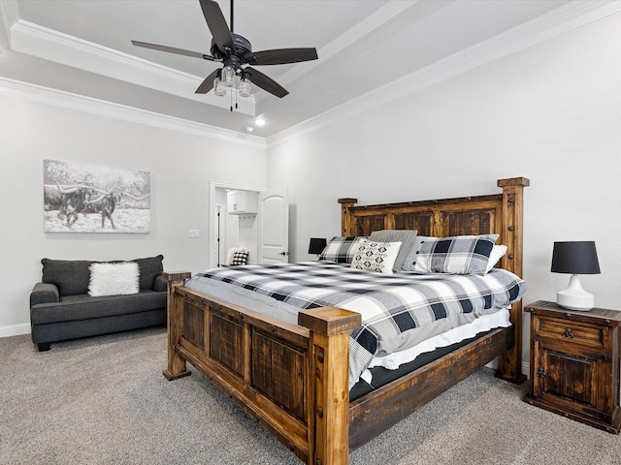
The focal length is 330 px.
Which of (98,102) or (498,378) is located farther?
(98,102)

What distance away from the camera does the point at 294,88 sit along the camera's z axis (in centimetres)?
400

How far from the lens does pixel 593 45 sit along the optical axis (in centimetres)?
244

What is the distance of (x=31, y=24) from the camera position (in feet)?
10.1

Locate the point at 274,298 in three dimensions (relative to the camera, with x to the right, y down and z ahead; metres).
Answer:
(-0.20, 0.37, 1.84)

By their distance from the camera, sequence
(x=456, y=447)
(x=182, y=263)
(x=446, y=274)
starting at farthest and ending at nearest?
1. (x=182, y=263)
2. (x=446, y=274)
3. (x=456, y=447)

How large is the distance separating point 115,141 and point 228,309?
3.64 meters

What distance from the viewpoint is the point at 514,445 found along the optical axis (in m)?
1.81

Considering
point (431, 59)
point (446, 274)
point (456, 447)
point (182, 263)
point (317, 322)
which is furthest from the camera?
point (182, 263)

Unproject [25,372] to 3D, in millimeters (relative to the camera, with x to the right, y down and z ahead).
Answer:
(-2338, 1151, 2725)

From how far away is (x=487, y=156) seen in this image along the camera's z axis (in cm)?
301

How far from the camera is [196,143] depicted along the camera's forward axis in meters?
5.11

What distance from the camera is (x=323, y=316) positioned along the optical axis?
3.98 feet

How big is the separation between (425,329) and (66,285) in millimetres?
3933

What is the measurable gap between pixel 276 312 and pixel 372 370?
54 centimetres

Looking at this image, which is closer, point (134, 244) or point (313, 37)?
point (313, 37)

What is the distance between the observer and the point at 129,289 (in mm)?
3852

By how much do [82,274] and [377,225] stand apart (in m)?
3.46

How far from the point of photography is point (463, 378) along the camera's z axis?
6.80 feet

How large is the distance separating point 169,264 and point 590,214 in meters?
4.80

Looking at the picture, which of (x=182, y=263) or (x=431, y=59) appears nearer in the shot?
(x=431, y=59)

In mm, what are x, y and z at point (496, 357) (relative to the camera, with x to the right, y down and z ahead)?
(1459, 987, 2605)

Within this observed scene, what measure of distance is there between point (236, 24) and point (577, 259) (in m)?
3.36
